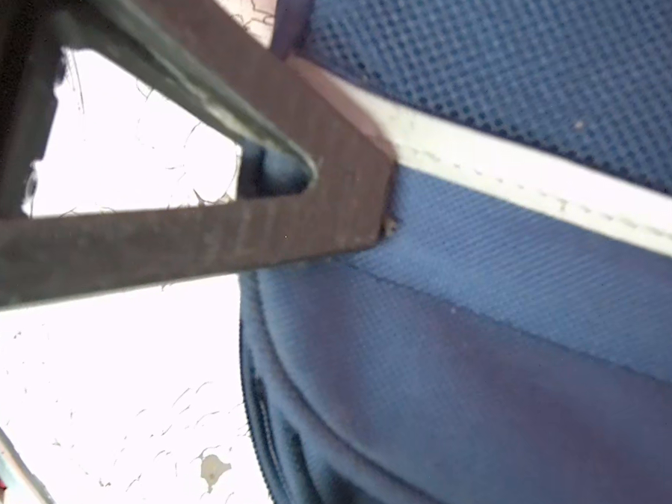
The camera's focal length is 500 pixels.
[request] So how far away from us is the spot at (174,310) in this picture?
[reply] 251 millimetres
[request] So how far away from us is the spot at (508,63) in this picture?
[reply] 86 millimetres
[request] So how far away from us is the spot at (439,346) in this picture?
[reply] 89 millimetres
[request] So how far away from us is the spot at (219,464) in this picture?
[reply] 235 millimetres
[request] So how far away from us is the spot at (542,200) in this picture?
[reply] 84 millimetres
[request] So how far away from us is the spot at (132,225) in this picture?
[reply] 74 millimetres
